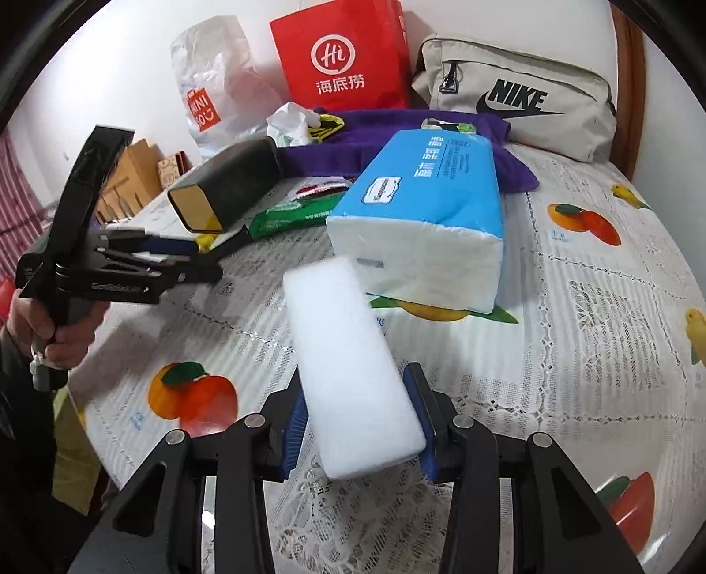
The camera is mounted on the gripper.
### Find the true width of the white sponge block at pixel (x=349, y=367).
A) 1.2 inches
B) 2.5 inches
A)

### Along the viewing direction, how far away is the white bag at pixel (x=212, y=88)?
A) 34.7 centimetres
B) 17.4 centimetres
A)

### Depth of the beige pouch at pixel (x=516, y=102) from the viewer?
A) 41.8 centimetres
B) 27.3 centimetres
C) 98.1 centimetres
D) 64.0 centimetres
B)

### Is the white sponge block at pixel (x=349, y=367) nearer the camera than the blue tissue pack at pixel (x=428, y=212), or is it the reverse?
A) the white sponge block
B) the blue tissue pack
A)

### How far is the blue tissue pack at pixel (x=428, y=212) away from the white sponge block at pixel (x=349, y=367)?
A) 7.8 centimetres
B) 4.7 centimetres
A)

